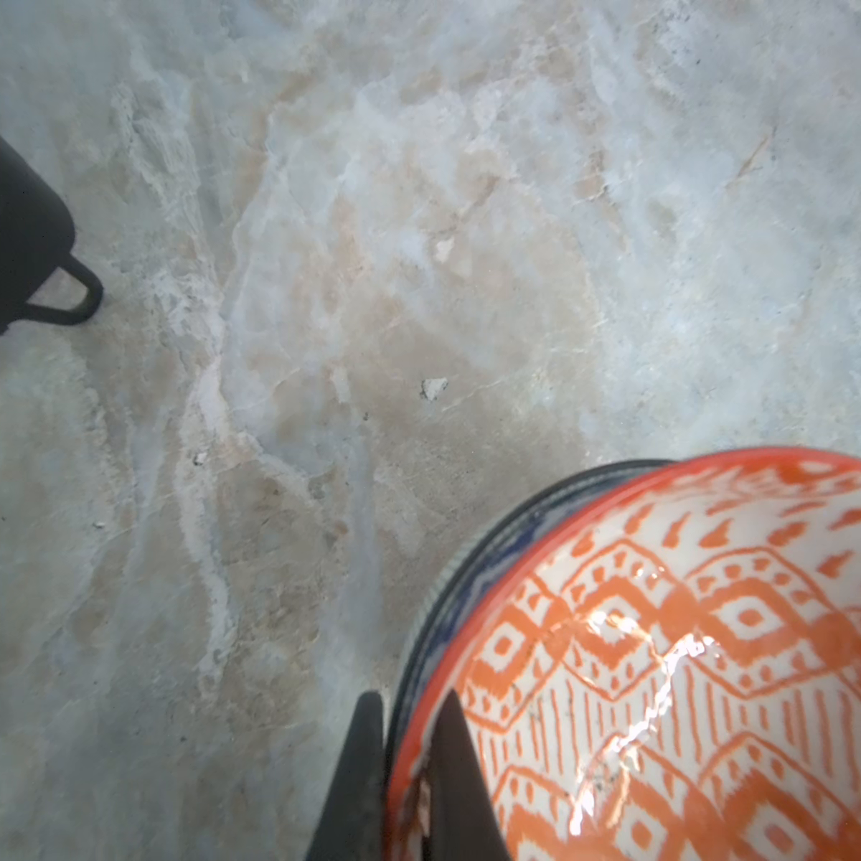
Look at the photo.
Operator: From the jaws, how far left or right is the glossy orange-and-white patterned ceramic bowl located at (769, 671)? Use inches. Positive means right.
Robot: +3.7
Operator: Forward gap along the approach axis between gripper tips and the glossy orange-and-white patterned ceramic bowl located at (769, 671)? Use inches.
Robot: 0.8
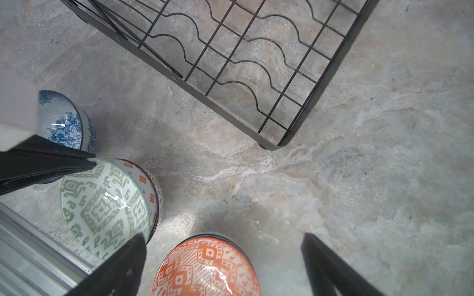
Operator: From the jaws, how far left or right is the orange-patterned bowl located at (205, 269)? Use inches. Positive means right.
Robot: -0.7
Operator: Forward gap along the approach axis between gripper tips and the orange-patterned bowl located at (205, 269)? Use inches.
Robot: 1.2
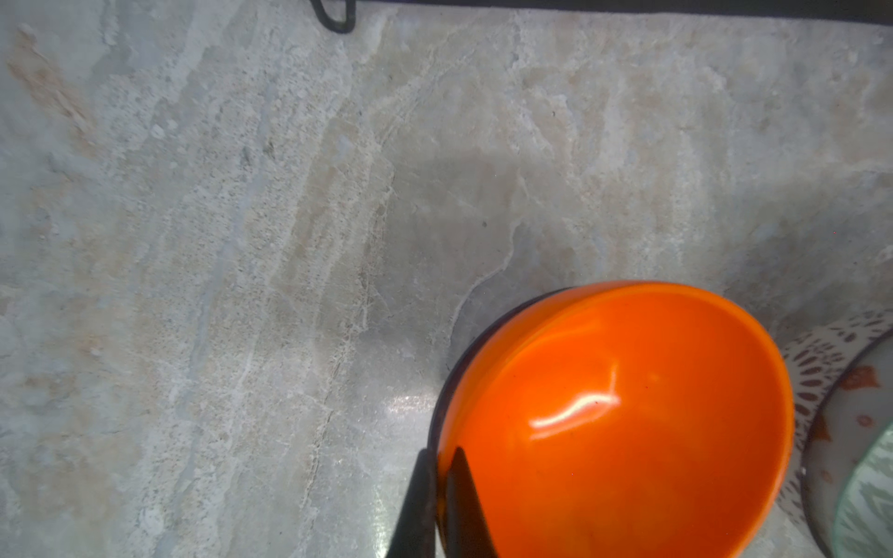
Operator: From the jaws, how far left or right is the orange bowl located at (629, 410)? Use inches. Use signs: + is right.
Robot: +3.1
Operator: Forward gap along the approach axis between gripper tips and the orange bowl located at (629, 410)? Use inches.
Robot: 1.1
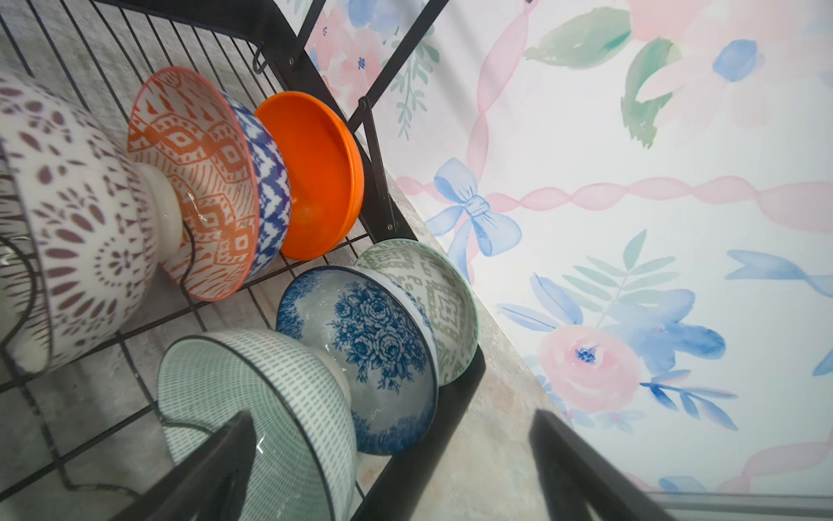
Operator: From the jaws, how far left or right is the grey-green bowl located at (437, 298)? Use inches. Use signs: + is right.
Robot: +1.5
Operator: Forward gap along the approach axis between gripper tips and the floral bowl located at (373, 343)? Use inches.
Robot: 4.7
